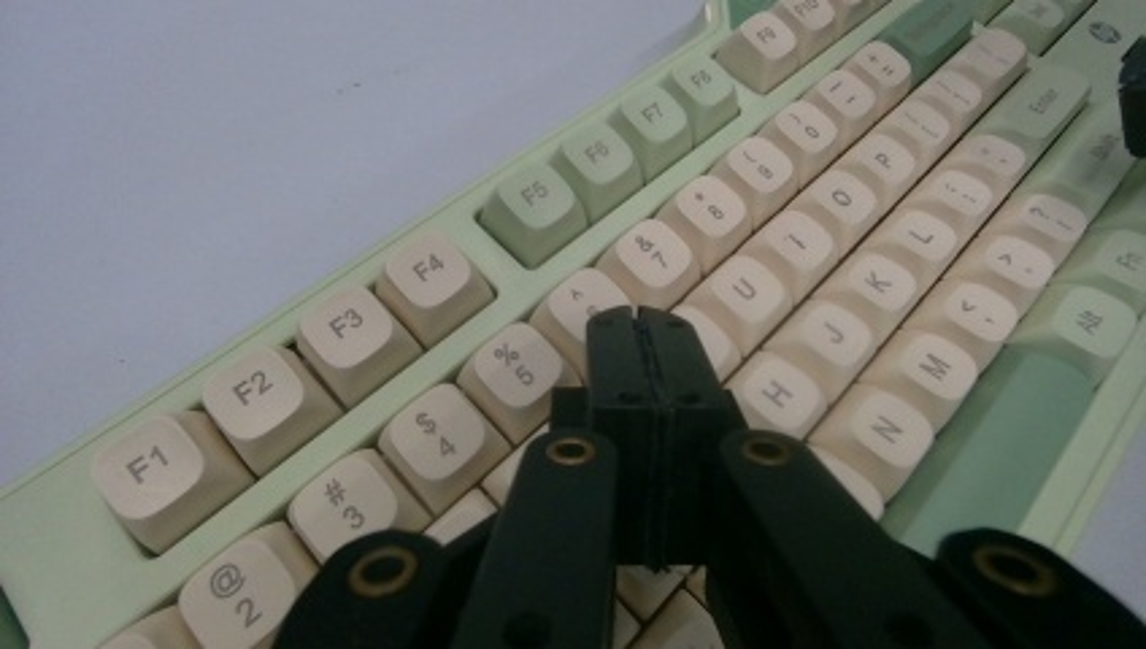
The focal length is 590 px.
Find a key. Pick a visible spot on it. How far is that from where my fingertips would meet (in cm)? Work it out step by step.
Where the fingertips would meet: pixel (623, 364), depth ≈ 11.4 cm
Key: pixel (168, 474), depth ≈ 9.6 cm
Ahead = object depth - fingertip depth = 9.6 - 11.4 = -1.8 cm
Right of the fingertips ≈ -7.6 cm
Down from the fingertips ≈ 1.7 cm
Straight-line distance = √(ahead² + right² + down²) = √((-1.8)² + (-7.6)² + 1.7²) = 8.0 cm
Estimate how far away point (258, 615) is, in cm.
8.9
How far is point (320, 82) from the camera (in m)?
0.202
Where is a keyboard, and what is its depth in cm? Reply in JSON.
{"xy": [850, 187], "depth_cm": 14.1}
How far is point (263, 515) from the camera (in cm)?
10.1
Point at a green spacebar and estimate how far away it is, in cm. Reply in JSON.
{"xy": [977, 479], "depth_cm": 10.8}
